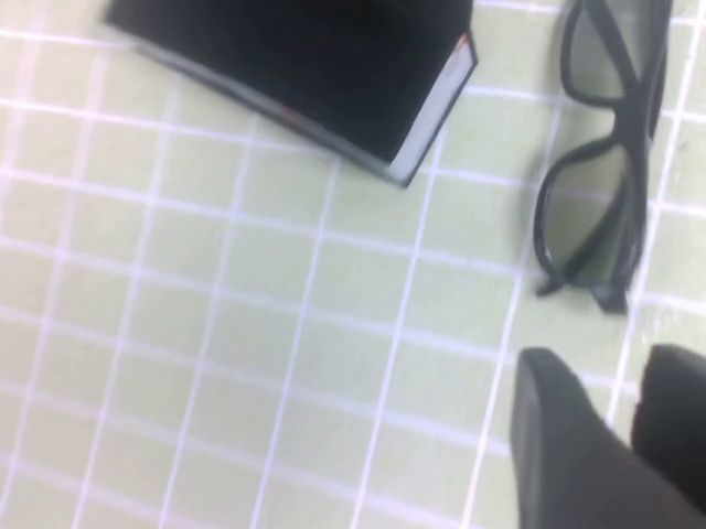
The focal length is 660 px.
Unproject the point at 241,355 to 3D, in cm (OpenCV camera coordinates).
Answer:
(-5.1, 4.1, 32.8)

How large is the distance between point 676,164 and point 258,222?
18.8 cm

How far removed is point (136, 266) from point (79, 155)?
0.070 metres

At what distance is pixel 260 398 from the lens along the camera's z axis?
323 mm

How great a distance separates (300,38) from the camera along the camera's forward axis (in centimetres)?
28.4

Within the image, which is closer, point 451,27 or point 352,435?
point 451,27

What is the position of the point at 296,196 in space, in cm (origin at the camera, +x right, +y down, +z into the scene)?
(-2.3, -3.7, 32.4)

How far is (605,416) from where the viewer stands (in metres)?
0.279

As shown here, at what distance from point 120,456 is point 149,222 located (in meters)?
0.122

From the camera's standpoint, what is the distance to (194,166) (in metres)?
0.341

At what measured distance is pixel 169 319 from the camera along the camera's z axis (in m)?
0.340

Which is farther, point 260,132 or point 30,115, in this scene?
point 30,115

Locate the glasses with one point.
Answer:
[601, 165]

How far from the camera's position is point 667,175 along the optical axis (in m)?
0.277

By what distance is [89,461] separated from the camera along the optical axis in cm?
34.7

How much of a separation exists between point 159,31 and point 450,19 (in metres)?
0.133

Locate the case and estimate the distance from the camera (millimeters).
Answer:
[332, 77], 280 millimeters

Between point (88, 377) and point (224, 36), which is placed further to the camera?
point (88, 377)

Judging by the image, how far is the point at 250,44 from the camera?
0.292 metres
